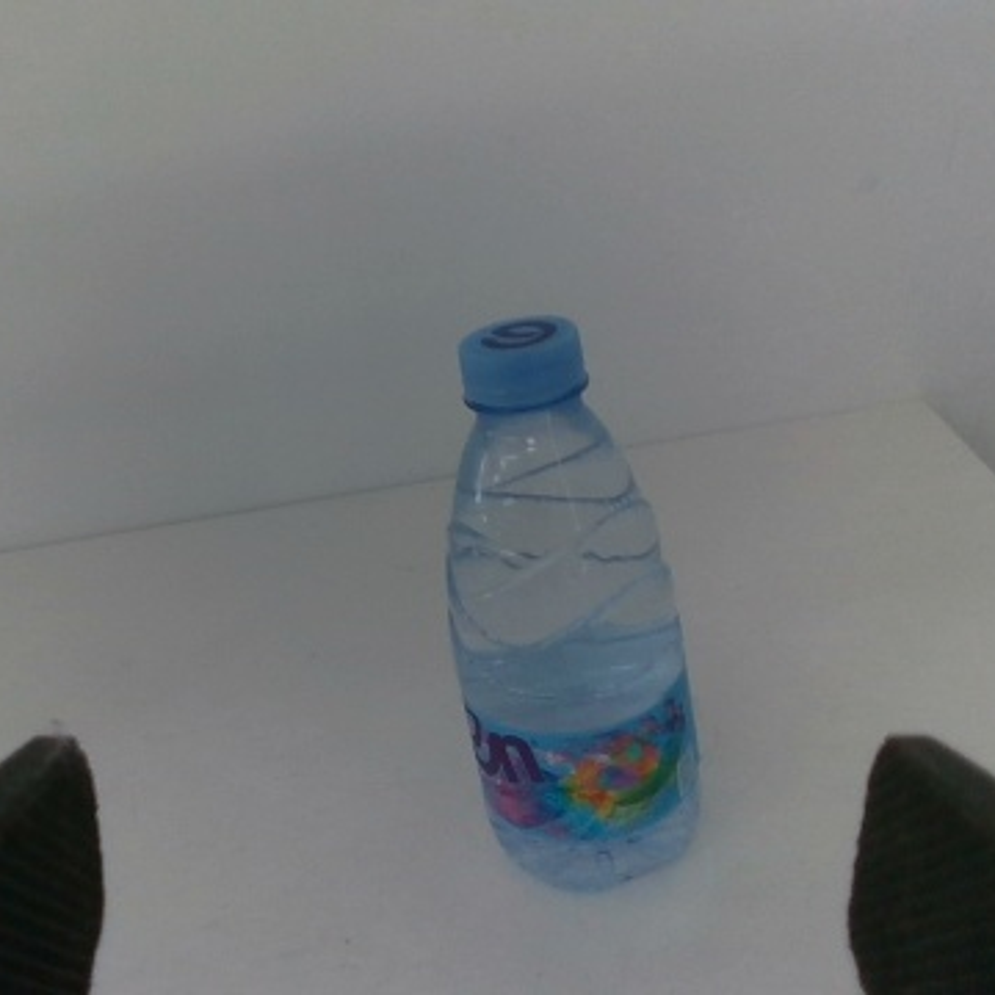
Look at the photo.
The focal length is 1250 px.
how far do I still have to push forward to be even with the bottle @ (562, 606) 20.1 centimetres
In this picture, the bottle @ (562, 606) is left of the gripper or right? right
